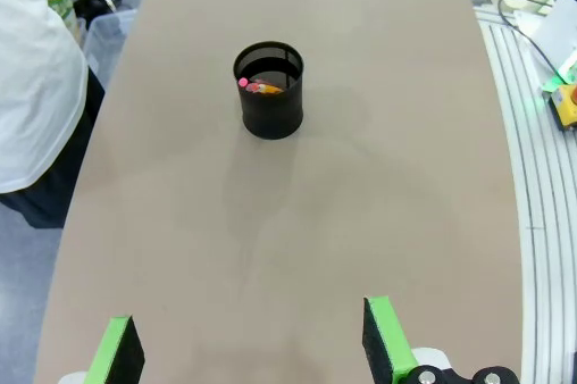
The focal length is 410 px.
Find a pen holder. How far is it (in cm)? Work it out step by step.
Location: (269, 64)
Opposite edges: (268, 42), (268, 139)
Apparent size = 139 - 42 = 97 px
True size ≈ 12.4 cm
Distance from the camera = focal length * true size / apparent size = 410 * 12.4 / 97 = 52.4 cm
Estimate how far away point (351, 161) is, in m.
0.516
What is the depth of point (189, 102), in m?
0.575
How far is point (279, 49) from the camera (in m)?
0.481
